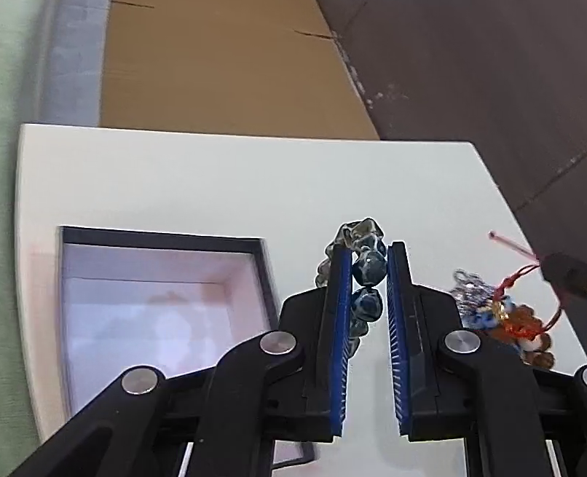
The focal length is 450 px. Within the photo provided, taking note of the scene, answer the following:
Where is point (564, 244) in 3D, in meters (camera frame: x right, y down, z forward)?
(0.495, 0.030, 0.724)

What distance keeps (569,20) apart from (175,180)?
0.769 metres

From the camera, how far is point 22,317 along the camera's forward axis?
0.702ft

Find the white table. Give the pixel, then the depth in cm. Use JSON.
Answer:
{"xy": [218, 180], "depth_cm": 31.5}

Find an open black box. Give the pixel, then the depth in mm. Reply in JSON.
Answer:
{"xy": [159, 304], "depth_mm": 252}

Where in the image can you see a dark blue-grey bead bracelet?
(367, 271)

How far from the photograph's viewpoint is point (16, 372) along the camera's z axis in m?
0.207

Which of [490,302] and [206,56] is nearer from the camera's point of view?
[490,302]

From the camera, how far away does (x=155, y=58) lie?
95.3cm

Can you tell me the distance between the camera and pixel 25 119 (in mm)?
326

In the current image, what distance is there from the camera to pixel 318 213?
0.340m

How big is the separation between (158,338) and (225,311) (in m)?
0.046

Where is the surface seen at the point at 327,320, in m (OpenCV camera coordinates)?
(0.006, 0.017, 0.090)

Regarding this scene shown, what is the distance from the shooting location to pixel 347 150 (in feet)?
1.272

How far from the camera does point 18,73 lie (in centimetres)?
29.5

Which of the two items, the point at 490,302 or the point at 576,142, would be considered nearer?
the point at 490,302

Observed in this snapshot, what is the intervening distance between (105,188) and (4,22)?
19.6 cm

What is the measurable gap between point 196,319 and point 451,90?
2.827ft

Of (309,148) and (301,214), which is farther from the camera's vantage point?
(309,148)

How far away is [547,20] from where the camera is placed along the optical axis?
2.241 feet
